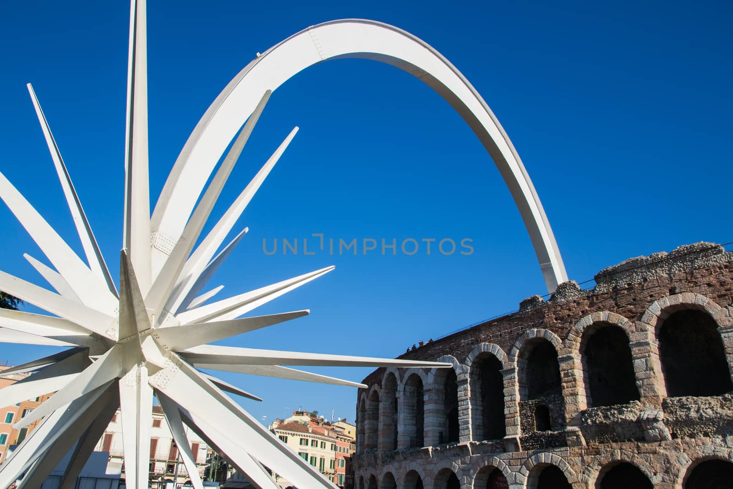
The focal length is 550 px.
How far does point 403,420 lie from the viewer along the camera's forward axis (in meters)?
24.0

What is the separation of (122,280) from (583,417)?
47.0ft

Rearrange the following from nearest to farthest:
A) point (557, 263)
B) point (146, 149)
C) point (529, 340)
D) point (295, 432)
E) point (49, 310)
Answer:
point (49, 310) < point (146, 149) < point (529, 340) < point (557, 263) < point (295, 432)

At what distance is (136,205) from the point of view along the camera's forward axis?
22.5 feet

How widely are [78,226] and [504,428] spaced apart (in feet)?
57.9

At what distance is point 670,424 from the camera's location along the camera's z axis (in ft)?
46.4

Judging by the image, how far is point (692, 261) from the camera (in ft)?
50.6

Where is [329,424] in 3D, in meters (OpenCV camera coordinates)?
(-5.36, 26.09, 79.62)

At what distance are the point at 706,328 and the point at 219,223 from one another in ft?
47.6

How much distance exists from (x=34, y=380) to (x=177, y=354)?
1626 millimetres

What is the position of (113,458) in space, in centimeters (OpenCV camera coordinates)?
(-2108, 1781, 4572)

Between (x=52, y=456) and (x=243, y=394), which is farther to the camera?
(x=243, y=394)

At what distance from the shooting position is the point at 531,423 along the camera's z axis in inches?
695

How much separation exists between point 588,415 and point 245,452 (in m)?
12.0

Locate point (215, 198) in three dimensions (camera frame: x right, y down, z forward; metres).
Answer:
(-1.96, -0.59, 7.10)

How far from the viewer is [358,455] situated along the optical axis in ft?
92.4

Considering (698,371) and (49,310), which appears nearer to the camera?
(49,310)

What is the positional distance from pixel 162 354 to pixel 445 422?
17599 millimetres

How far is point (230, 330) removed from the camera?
6461 millimetres

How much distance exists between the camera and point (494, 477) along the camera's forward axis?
19125mm

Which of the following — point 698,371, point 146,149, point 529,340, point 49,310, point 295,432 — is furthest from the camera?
point 295,432

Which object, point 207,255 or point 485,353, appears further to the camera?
point 485,353

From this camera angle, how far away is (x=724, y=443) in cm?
1311
